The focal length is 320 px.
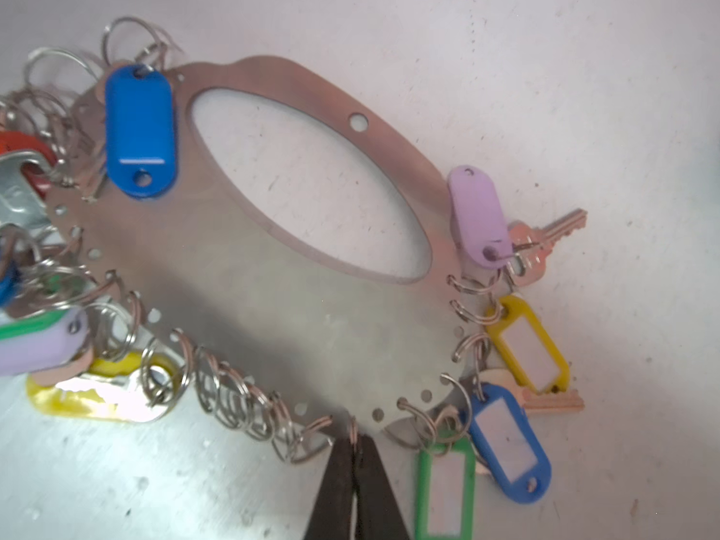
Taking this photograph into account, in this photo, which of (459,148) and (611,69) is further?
(611,69)

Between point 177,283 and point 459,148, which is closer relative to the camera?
point 177,283

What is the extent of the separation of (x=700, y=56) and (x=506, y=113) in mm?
138

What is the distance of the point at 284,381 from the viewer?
11.9 cm

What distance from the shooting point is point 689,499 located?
15.5 cm

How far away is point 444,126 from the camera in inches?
6.07

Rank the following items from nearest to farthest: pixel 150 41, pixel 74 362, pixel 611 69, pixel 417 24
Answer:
pixel 74 362, pixel 150 41, pixel 417 24, pixel 611 69

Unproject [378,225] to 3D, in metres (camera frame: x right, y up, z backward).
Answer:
(0.007, 0.018, -0.140)

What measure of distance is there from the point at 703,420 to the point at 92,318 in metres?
0.27

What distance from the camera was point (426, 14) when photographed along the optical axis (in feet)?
0.53

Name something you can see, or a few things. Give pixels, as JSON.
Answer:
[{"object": "keyring", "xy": [255, 308]}]

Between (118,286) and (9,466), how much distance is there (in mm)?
64

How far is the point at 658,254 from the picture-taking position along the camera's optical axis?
170mm

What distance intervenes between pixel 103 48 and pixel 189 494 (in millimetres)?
164

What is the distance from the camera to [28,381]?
105 mm

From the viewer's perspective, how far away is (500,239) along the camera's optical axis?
0.465 feet

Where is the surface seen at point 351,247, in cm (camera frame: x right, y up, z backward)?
(-0.4, 0.9, -13.7)

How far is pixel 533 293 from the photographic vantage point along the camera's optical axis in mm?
152
